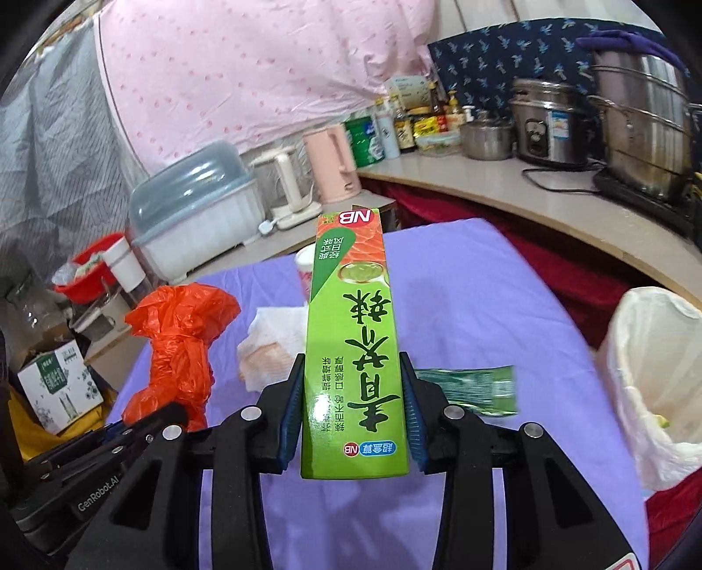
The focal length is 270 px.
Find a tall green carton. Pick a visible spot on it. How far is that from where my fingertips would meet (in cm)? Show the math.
Where the fingertips would meet: pixel (355, 369), depth ~ 12.9 cm
Tall green carton: pixel (353, 351), depth ~ 11.0 cm
Ahead = object depth - fingertip depth = 11.0 - 12.9 = -1.9 cm
Right of the fingertips ~ -0.1 cm
Down from the fingertips ~ -1.3 cm
Distance = sqrt(ahead**2 + right**2 + down**2) = sqrt((-1.9)**2 + (-0.1)**2 + (-1.3)**2) = 2.3 cm
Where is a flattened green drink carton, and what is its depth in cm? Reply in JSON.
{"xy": [474, 388], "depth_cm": 17.7}
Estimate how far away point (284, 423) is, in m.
0.077
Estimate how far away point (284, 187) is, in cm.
69.6
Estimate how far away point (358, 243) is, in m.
0.145
